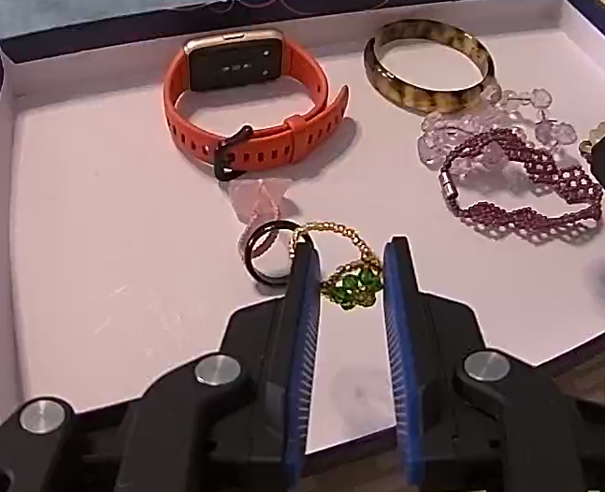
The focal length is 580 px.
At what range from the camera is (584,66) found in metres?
0.27

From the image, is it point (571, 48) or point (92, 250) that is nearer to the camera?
point (92, 250)

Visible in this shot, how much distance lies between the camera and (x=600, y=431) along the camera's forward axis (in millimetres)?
75

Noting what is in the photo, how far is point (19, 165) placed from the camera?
0.21m

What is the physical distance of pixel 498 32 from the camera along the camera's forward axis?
280 millimetres

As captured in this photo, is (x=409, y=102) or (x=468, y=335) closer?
(x=468, y=335)

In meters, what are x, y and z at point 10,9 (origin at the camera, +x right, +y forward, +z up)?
(-0.223, 0.365, 0.162)

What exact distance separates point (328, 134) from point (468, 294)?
0.08 meters

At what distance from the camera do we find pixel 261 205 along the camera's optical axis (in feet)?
0.66

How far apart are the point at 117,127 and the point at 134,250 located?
0.06 meters

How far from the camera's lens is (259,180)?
20.8 cm

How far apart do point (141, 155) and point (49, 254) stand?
5.5 cm

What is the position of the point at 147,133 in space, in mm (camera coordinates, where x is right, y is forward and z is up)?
(-63, 223, 43)

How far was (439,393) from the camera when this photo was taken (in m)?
0.08

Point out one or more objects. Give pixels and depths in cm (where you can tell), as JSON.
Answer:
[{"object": "dark ring", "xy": [269, 248]}, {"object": "gold chain", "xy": [349, 282]}, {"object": "orange smartwatch", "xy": [249, 98], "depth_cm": 23.8}, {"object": "tortoiseshell bangle", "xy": [428, 65]}, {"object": "white box lid", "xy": [118, 257], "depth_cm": 19.1}, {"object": "small pink charm", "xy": [263, 199], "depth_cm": 20.3}]

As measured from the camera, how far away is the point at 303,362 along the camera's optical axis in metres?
0.09

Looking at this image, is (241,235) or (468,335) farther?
(241,235)

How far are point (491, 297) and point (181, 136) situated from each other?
125mm
